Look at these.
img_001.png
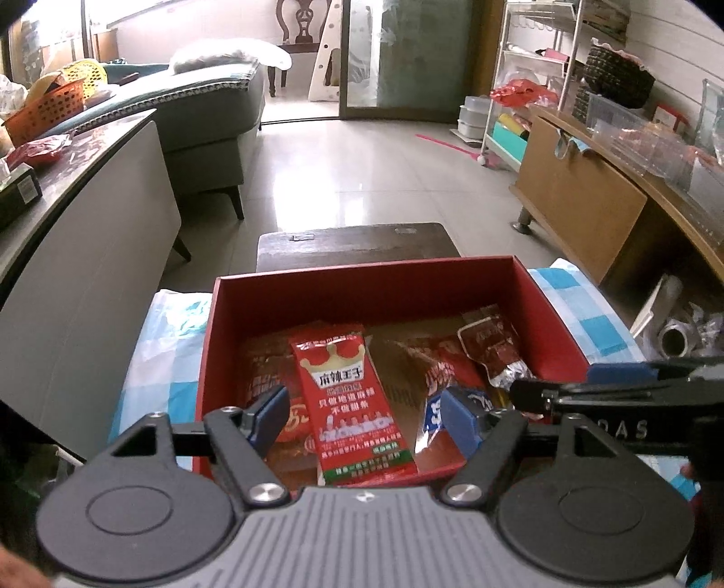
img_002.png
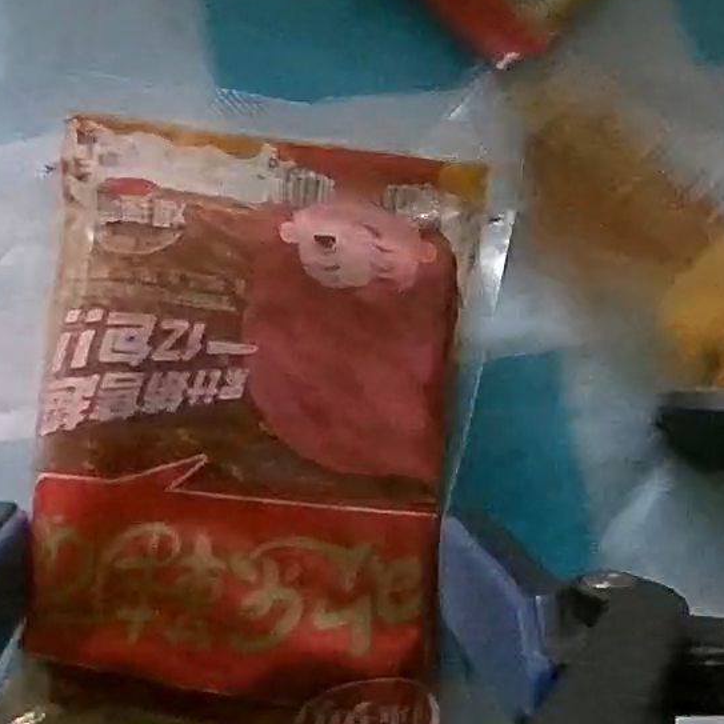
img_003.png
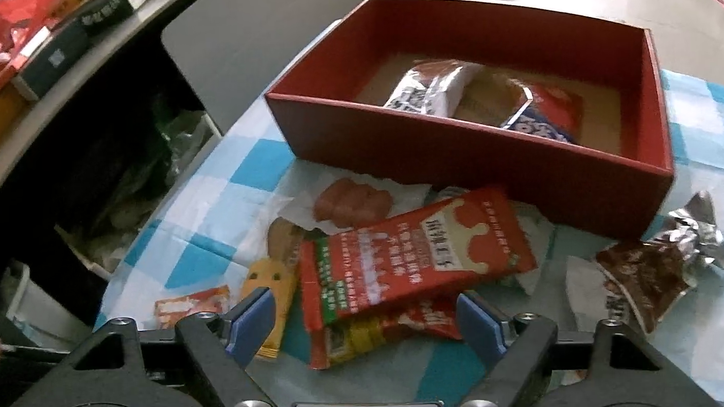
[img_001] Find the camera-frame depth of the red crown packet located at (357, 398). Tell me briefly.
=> Around 234 mm.
